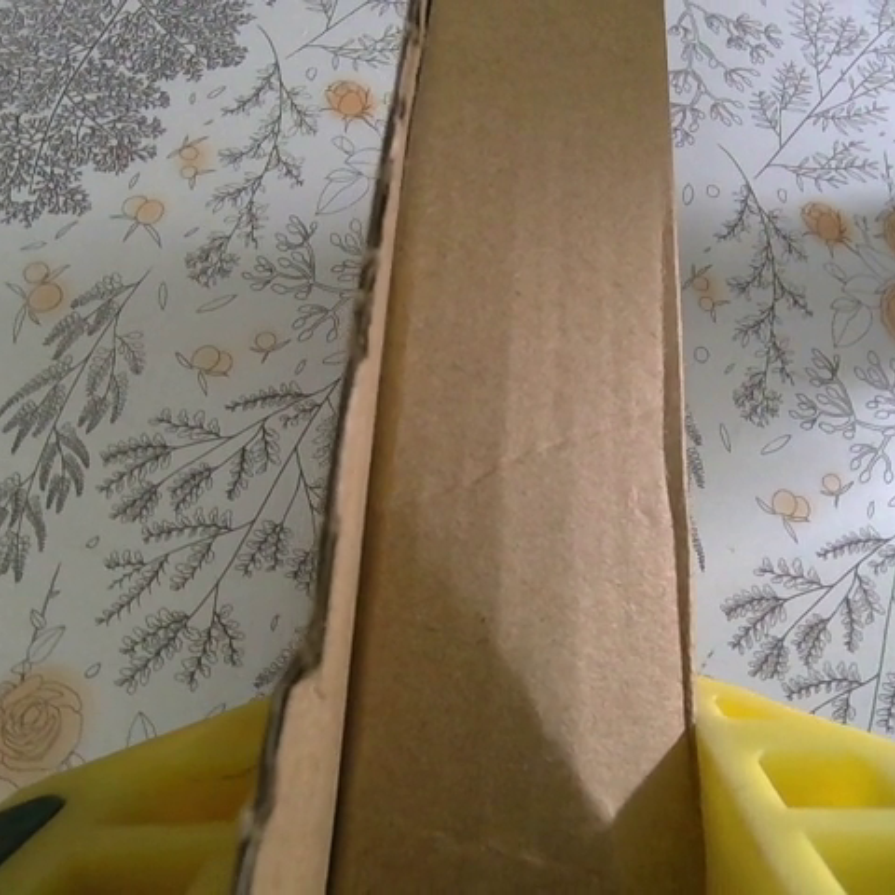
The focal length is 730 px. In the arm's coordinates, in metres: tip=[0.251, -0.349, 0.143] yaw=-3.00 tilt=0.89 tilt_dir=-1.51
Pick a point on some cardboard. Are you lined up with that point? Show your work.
Cardboard: at (515, 707)
Spot straight below the gripper: (508, 714)
Error right in the image ≈ -0.002 m
Error up in the image ≈ -0.002 m
Image right, in the arm's axes = (cos(yaw), sin(yaw)) = (cos(-3.00), sin(-3.00)) = (-0.990, -0.141)
Image up, in the arm's axes = (-sin(yaw), cos(yaw)) = (0.141, -0.990)
Move = error right * image right + error up * image up = -0.002 * (-0.990, -0.141) + (-0.002) * (0.141, -0.990) = (0.002, 0.002) m
Goal = tip + move = (0.251, -0.349) + (0.002, 0.002) = (0.253, -0.347) m
Length of the move = sqrt(0.002^2 + 0.002^2) = 0.003 m
Lined up (within 0.02 m)? 0.003 < 0.02, so yes
